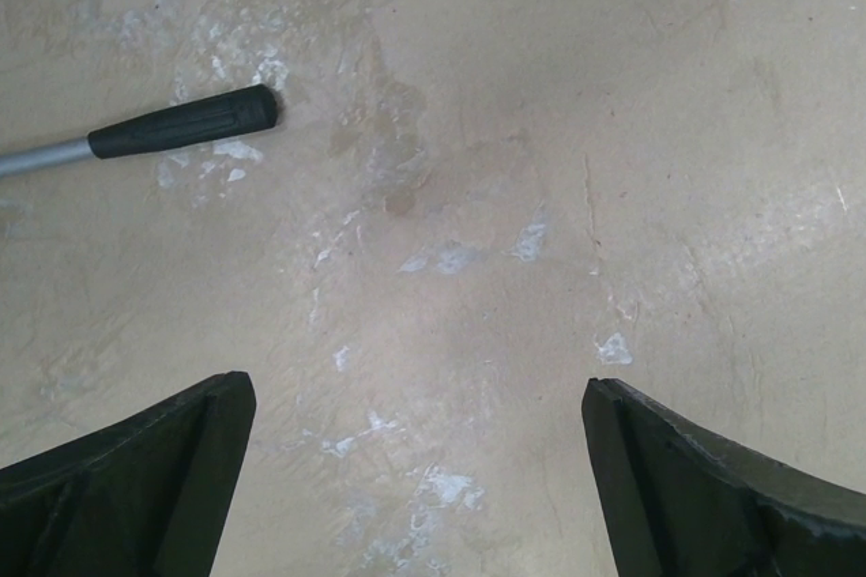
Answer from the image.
Input: how far left or right do the fingers have to go to be in line with the hammer
Reply in plain English.
Output: That's 8.0 centimeters left.
Input: Still short of the hammer after the jaws advance 20 centimeters straight ahead? Return a boolean.
Output: False
